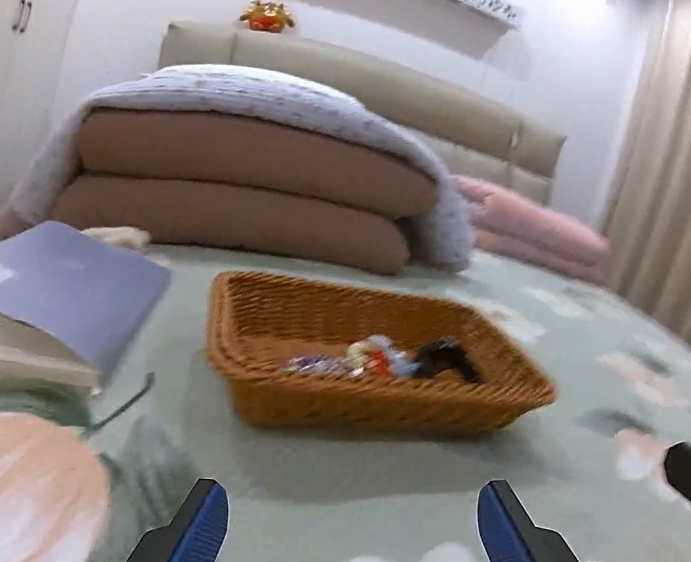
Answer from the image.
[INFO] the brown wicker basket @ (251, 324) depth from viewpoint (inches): 17
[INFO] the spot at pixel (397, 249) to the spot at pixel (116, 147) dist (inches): 20
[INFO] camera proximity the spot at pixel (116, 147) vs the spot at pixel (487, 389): spot at pixel (487, 389)
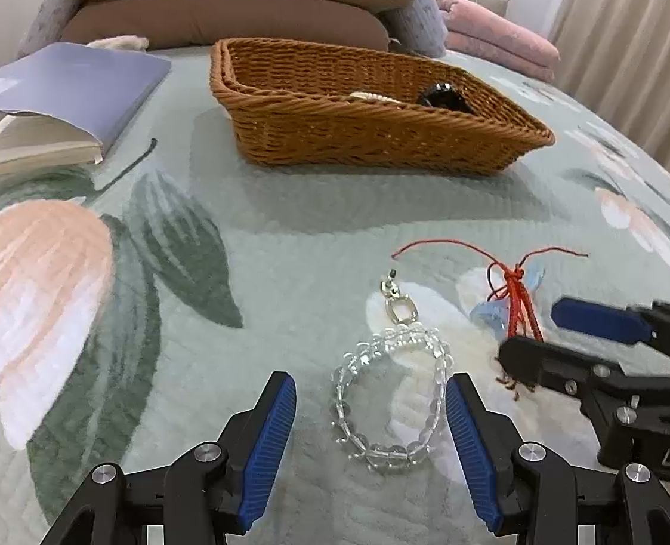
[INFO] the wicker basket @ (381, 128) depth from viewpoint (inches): 9
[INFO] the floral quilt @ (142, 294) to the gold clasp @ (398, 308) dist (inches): 5
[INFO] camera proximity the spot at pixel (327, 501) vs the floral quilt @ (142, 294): spot at pixel (327, 501)
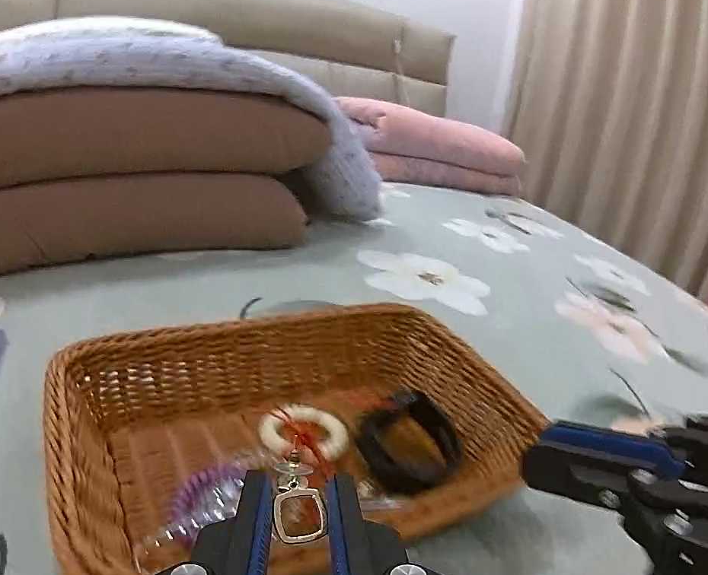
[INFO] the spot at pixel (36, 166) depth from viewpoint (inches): 17
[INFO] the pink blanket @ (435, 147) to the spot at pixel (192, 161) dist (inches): 38
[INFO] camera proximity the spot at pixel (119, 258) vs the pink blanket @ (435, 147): spot at pixel (119, 258)
